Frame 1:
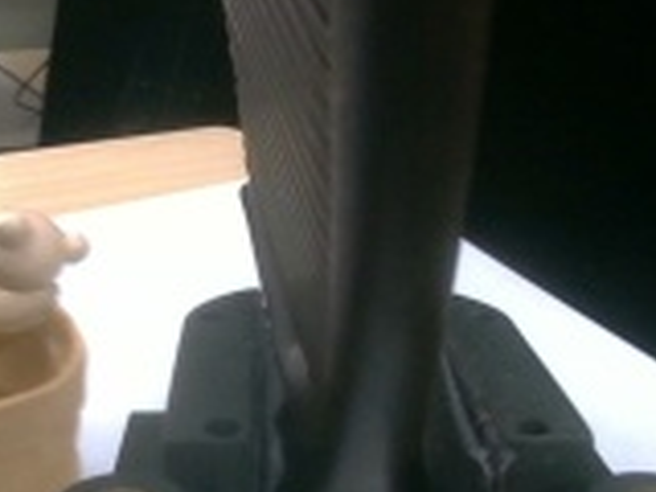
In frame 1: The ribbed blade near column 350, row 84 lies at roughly 58 mm from the camera.
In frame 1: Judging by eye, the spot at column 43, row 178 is 525 mm from the camera.
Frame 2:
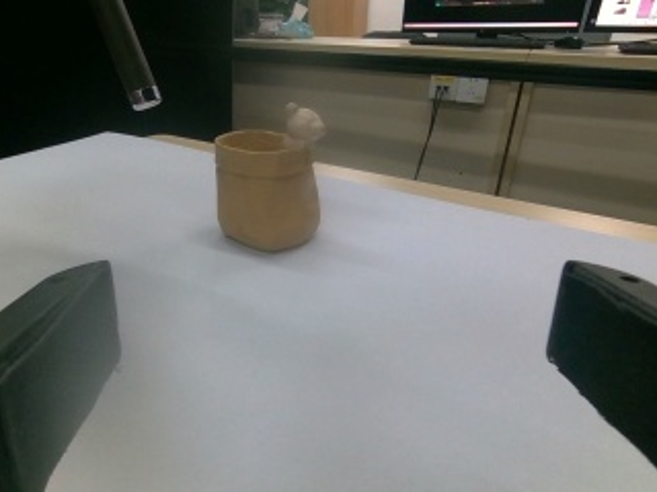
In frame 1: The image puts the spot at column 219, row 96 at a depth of 1542 mm.
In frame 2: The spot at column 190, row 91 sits 1299 mm from the camera.
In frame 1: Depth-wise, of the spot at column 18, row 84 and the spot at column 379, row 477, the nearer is the spot at column 379, row 477.
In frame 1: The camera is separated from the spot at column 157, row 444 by 80 mm.
